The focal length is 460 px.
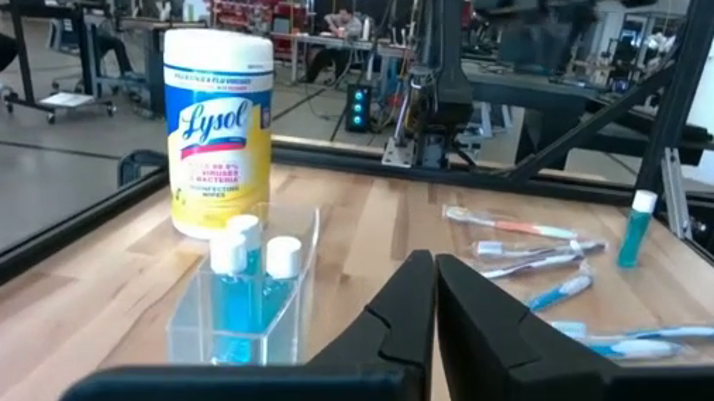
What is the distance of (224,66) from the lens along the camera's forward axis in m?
0.45

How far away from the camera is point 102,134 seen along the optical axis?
3641 millimetres

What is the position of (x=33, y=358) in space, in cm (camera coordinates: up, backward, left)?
(-11.3, -34.6, 23.2)

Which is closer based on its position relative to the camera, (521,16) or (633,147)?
(521,16)

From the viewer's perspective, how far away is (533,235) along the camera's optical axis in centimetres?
60.0

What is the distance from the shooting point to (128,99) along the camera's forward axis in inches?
172.27

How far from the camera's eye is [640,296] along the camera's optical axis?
47.6 cm

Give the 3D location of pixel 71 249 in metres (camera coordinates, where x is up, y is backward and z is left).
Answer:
(-0.049, -0.481, 0.287)

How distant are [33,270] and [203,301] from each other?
233 millimetres

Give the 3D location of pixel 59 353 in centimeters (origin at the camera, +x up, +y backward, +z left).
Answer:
(-11.2, -35.1, 21.7)

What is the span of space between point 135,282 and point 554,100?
39.91 inches

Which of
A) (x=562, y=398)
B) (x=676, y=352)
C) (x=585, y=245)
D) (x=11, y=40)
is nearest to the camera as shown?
(x=562, y=398)

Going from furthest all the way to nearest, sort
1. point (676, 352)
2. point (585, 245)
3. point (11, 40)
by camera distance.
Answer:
point (11, 40)
point (585, 245)
point (676, 352)

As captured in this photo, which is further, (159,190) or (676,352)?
(159,190)

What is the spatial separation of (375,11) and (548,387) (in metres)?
4.62

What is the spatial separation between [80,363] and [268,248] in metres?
0.17

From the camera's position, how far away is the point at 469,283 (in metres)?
0.09

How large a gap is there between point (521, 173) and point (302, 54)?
4.08 metres

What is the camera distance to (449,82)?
68.8 centimetres

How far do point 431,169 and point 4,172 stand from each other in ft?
9.95

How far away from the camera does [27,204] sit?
2491mm

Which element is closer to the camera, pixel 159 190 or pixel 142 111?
pixel 159 190

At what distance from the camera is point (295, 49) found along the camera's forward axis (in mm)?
4483
